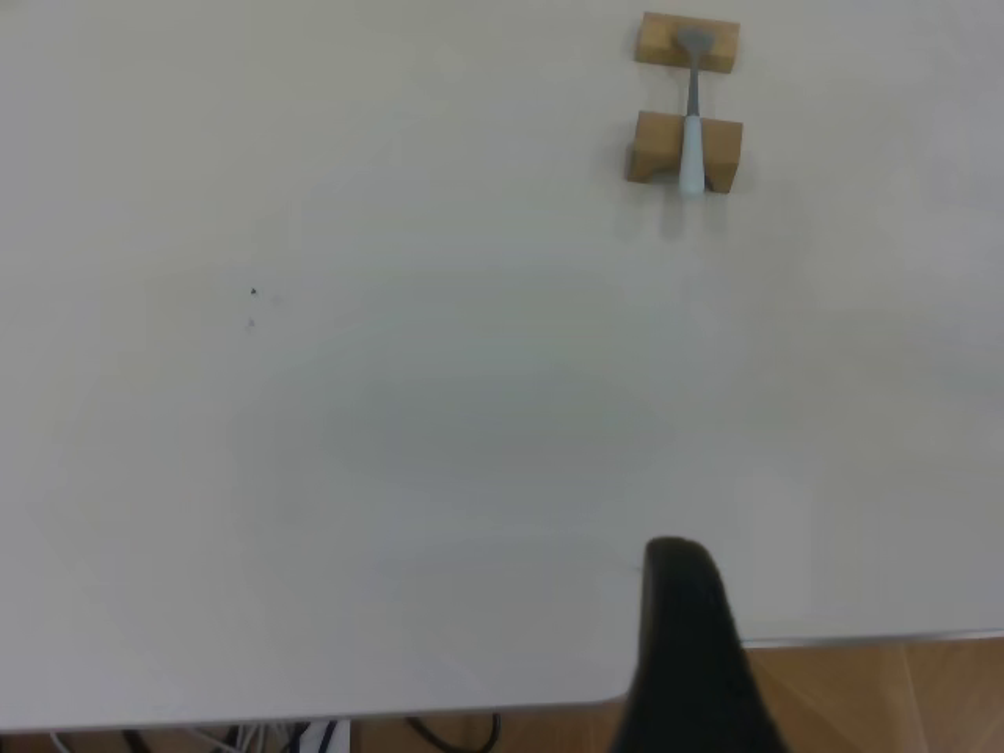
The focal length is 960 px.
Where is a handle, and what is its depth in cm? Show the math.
Position in the image: (692, 160)
Edge pixels: (691, 115), (691, 195)
Size in pixels = 195 − 115 = 80 px
Physical size ≈ 4.8 cm
Distance = focal length × physical size ÷ size in pixels = 960 × 4.8 ÷ 80 = 57.6 cm
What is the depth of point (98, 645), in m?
0.46
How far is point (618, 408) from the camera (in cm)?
50.7
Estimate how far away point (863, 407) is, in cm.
50.5
